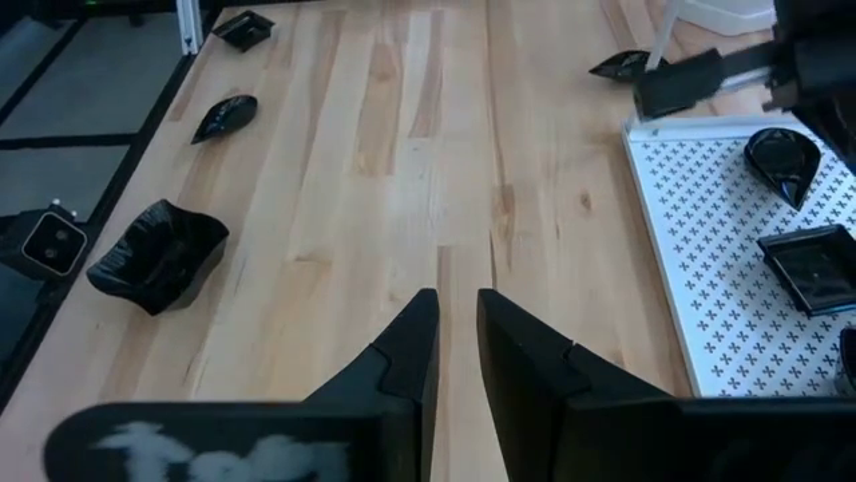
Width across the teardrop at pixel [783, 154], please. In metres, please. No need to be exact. 0.06 metres
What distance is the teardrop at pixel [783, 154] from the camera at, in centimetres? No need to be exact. 35 centimetres
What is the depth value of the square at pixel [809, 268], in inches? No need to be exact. 12 inches
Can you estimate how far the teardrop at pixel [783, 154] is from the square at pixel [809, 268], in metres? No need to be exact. 0.10 metres
